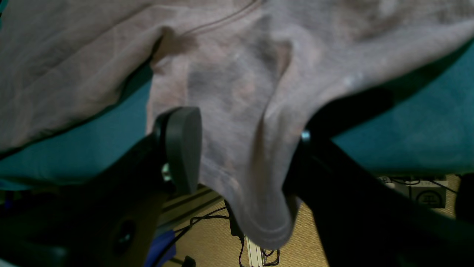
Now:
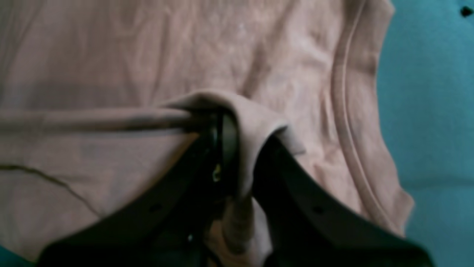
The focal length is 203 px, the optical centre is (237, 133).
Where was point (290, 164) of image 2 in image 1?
on the gripper
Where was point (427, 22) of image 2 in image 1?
out of view
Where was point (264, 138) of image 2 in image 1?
moved
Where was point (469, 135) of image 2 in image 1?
out of view
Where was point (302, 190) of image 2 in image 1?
on the gripper
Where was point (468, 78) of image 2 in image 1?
out of view
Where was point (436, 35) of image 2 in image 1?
out of view
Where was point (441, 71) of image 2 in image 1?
out of view
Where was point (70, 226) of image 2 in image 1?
out of view
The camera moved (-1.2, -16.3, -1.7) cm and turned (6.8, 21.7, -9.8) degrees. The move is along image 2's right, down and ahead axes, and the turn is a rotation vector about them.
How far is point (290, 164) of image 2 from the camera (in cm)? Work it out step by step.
In image 1: it moves with the camera, so can't triangulate
Depth by eye ≈ 7.8 cm
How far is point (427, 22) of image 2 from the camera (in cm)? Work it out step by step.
In image 1: out of view, so can't triangulate
Depth by eye ≈ 14.7 cm
